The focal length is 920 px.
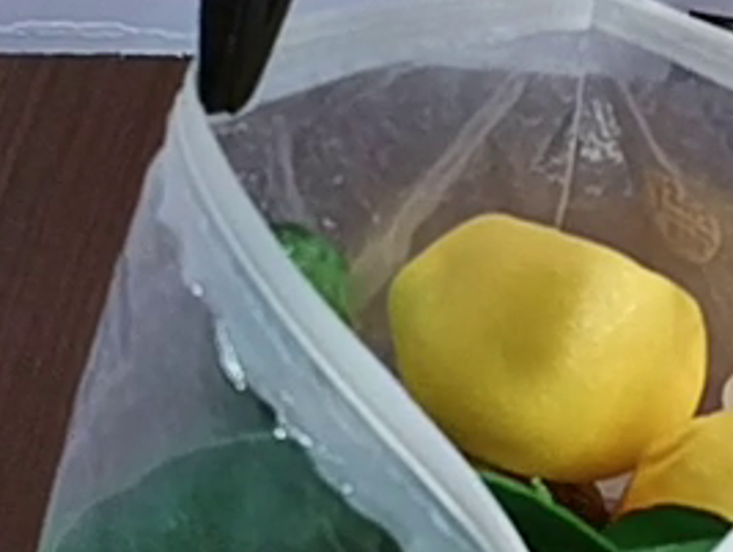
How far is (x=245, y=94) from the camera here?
129 millimetres

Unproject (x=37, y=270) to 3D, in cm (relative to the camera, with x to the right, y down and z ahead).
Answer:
(-15.0, -0.2, 40.4)

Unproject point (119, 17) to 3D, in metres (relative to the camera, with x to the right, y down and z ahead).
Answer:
(-0.161, -0.160, 0.560)

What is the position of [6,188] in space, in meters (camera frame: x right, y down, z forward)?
(-0.179, -0.042, 0.436)

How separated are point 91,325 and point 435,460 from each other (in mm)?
320

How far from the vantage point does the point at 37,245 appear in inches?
16.28

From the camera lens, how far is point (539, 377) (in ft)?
0.649

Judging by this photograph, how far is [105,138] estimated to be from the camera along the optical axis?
0.460 m

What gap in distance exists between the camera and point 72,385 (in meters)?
0.365

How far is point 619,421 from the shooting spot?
0.199m

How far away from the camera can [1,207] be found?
428mm

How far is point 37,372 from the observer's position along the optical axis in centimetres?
36.8

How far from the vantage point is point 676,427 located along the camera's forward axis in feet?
0.678
